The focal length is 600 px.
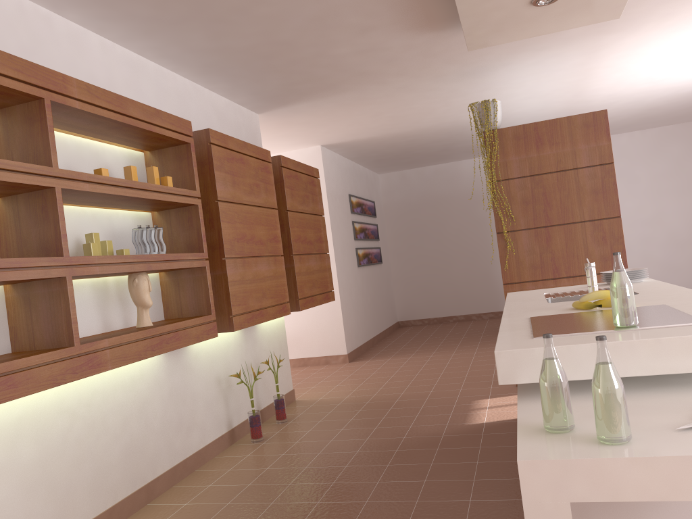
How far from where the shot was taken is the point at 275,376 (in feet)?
14.7

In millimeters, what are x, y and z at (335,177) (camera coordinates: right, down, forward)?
(-127, -995, 7259)

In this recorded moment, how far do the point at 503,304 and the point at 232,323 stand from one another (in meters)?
6.52

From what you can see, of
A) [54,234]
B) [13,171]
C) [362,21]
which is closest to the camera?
[13,171]

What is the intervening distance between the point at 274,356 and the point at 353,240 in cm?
306

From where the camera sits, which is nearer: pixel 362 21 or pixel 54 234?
pixel 54 234

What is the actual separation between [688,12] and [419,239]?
5.80m

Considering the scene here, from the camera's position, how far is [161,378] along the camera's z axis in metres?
3.37

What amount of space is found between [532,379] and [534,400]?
0.22ft

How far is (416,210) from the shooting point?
31.4ft

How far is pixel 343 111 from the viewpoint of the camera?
18.0ft

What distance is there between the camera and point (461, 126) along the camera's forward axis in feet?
22.2

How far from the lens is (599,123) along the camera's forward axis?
443cm

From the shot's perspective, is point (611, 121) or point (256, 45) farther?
point (611, 121)

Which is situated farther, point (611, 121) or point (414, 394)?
point (611, 121)

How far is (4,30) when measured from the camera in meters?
2.60

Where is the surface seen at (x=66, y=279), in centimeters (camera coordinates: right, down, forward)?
(-105, 8, 226)

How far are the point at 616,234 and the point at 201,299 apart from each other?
3039 millimetres

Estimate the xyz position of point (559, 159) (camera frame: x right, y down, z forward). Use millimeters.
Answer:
(1606, -756, 4515)

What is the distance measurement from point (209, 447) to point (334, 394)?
5.40 feet

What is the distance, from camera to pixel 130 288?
289 centimetres

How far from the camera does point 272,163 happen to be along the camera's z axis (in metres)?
4.58

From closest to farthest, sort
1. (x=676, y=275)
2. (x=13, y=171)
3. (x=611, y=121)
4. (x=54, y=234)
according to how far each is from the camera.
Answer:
(x=13, y=171) → (x=54, y=234) → (x=611, y=121) → (x=676, y=275)
